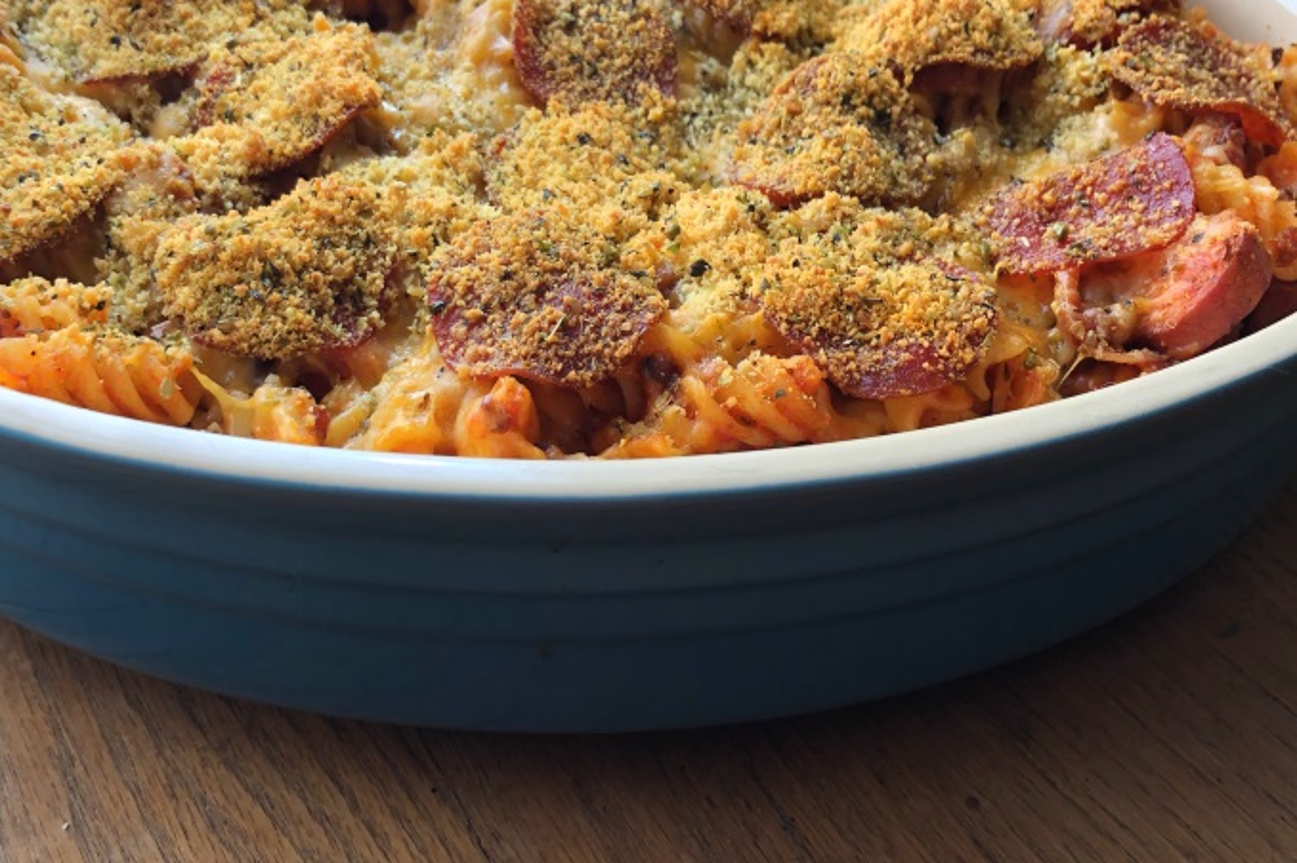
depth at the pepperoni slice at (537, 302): 400 millimeters.
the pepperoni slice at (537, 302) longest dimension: 41 millimeters.
